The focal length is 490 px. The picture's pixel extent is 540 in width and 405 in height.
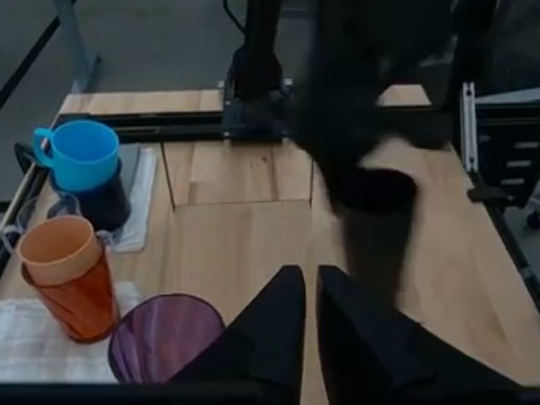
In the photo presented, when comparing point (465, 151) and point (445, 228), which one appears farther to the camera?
point (465, 151)

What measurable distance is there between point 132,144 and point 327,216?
1.279ft

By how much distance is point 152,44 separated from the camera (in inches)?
125.07

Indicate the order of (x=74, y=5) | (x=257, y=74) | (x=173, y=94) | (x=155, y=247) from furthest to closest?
(x=74, y=5) > (x=173, y=94) > (x=257, y=74) > (x=155, y=247)

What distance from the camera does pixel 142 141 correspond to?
0.908 meters

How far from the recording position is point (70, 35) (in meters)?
2.520

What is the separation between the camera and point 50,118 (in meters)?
2.549

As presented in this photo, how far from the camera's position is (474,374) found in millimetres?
61

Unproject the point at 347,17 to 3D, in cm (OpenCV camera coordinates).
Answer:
(5.2, -12.5, 33.2)

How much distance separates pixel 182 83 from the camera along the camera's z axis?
9.129 feet

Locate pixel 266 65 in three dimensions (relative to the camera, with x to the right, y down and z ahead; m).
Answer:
(-0.005, -0.213, 0.766)

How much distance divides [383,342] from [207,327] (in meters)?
0.343

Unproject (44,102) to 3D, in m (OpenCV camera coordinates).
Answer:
(-1.227, -0.547, 2.666)

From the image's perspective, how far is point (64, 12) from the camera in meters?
2.441

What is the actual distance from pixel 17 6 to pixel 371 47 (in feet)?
13.333

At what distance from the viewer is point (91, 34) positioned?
10.807ft

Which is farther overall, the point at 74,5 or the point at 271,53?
the point at 74,5

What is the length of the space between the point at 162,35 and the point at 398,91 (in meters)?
2.608

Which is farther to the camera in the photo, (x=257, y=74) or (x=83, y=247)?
(x=257, y=74)

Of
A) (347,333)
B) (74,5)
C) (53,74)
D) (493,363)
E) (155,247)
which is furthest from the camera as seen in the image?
(74,5)

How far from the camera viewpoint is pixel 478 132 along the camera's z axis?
915mm

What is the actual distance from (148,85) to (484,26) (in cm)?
227.3

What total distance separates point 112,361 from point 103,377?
0.193 meters
